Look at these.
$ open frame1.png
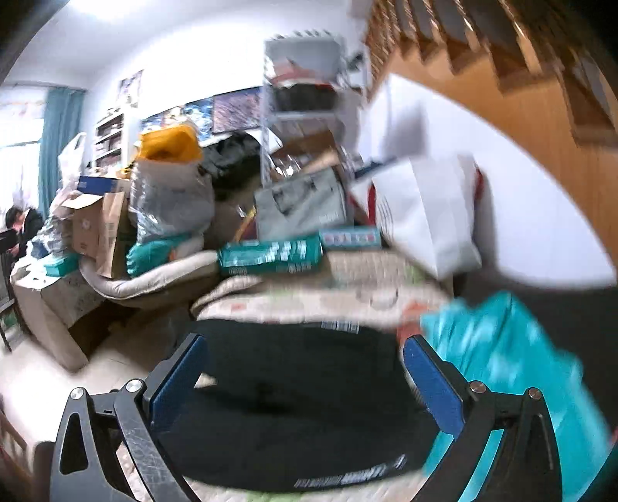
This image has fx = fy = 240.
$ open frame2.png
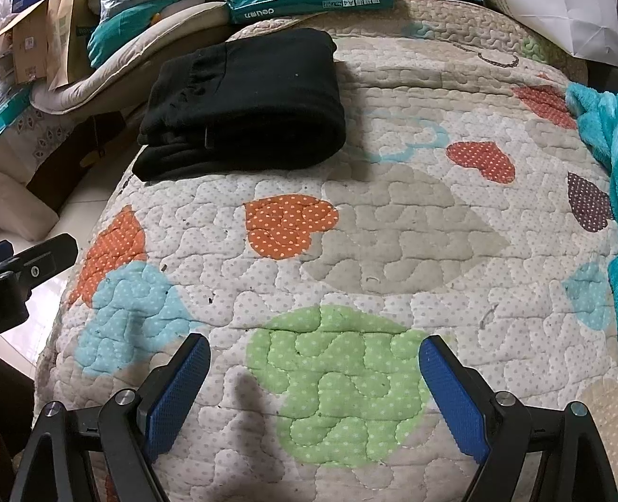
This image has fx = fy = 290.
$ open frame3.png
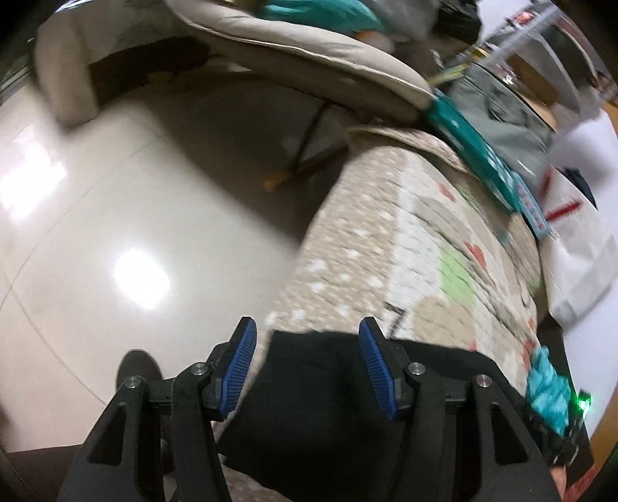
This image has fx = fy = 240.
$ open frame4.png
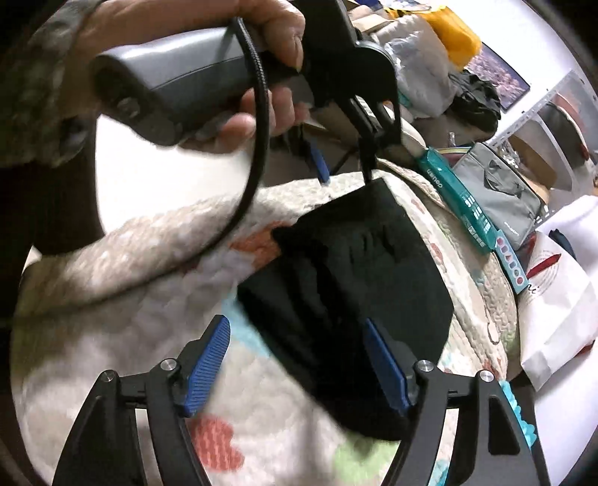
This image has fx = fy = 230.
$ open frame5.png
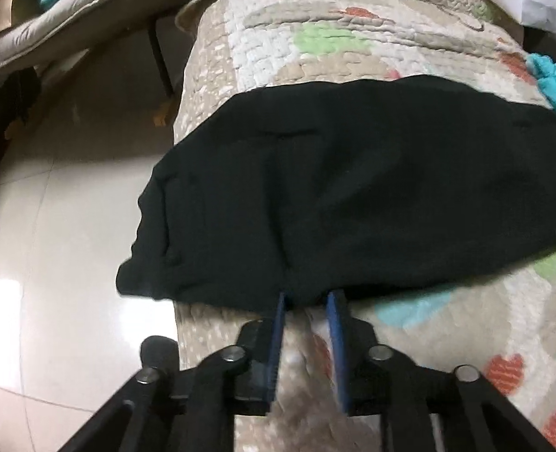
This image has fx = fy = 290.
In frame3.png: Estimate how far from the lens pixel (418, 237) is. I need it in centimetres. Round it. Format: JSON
{"estimate_cm": 25}
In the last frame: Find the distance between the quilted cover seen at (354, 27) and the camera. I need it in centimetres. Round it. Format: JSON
{"estimate_cm": 29}
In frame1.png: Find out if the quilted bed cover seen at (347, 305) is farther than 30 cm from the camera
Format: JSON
{"estimate": true}
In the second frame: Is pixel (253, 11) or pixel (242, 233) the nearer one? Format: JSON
{"estimate": "pixel (242, 233)"}
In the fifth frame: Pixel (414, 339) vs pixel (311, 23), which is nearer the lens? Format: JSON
{"estimate": "pixel (414, 339)"}
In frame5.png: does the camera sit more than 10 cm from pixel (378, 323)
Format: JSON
{"estimate": true}
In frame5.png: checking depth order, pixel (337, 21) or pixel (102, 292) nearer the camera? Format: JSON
{"estimate": "pixel (337, 21)"}
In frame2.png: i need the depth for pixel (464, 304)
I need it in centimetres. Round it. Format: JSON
{"estimate_cm": 14}
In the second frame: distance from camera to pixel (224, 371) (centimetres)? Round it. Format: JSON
{"estimate_cm": 13}
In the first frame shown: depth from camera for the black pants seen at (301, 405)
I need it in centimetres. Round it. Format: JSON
{"estimate_cm": 30}
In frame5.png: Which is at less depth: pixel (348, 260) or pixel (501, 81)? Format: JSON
{"estimate": "pixel (348, 260)"}
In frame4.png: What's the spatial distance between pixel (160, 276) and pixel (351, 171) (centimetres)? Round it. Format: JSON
{"estimate_cm": 69}
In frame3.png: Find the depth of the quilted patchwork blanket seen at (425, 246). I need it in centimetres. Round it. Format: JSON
{"estimate_cm": 25}
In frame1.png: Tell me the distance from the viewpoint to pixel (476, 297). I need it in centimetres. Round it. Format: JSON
{"estimate_cm": 49}
